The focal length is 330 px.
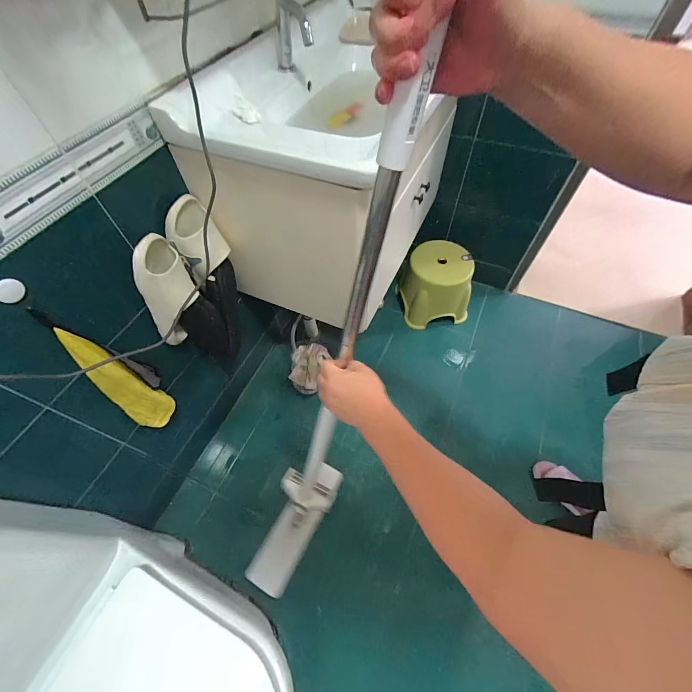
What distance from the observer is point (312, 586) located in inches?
42.11

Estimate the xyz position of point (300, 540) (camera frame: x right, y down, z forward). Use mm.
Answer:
(-151, 652, 1102)

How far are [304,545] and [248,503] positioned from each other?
0.257 metres

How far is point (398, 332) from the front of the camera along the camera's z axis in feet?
4.931

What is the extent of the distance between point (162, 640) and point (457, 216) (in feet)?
5.707

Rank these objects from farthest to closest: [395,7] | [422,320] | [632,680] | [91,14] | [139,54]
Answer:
1. [422,320]
2. [139,54]
3. [91,14]
4. [395,7]
5. [632,680]

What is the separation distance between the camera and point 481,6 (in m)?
0.200

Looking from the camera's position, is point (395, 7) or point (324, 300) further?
point (324, 300)

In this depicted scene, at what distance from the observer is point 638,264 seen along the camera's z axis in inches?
59.52

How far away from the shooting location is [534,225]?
142.8 cm

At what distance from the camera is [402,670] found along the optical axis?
3.347 feet

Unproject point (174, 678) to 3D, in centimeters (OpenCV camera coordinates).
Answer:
(-41.6, 80.3, 79.4)

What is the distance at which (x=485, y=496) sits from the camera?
1.034 ft

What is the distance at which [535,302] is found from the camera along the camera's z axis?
1573 mm

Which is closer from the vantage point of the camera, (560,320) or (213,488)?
(213,488)

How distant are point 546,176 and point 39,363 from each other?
5.424ft

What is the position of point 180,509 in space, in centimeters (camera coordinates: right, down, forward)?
(-56.0, 55.3, 110.8)

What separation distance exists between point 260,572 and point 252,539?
0.107 metres

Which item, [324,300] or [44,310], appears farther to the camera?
[324,300]

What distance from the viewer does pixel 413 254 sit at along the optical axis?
4.581ft

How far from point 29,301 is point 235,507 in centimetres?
91.8

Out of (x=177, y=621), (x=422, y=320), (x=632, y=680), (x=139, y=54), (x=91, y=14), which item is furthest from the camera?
(x=422, y=320)

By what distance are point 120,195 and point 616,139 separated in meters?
0.769
